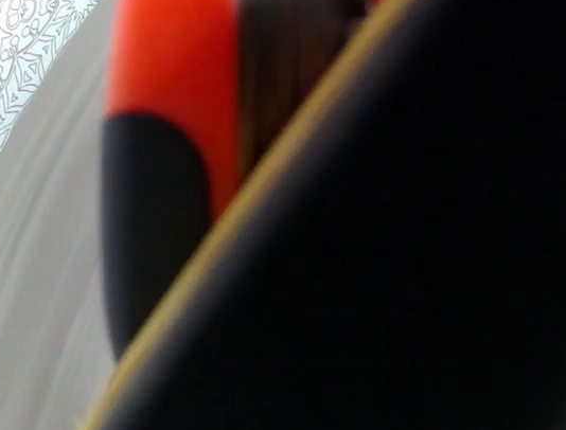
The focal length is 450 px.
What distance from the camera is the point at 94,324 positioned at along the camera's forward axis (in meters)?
0.331

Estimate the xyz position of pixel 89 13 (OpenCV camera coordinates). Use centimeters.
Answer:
(-23.9, -26.0, 48.2)

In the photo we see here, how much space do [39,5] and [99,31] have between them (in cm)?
8.5

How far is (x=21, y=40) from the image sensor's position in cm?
41.4

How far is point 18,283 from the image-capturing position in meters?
0.352

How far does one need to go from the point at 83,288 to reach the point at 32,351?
76 mm

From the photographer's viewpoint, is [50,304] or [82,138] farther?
[82,138]

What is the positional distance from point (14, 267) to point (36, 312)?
55mm

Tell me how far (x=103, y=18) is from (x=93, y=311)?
13.90 inches

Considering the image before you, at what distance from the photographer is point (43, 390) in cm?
31.3

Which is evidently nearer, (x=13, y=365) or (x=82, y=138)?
(x=13, y=365)

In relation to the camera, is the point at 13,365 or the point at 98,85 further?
the point at 98,85

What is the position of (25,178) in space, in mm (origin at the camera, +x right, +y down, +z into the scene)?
(-257, -41, 394)

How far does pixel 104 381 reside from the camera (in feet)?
1.025

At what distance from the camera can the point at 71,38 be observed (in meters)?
0.469

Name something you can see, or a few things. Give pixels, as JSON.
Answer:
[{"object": "knife handle", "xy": [169, 95]}]

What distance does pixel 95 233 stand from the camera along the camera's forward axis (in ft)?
1.187

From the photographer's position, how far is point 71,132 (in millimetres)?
407
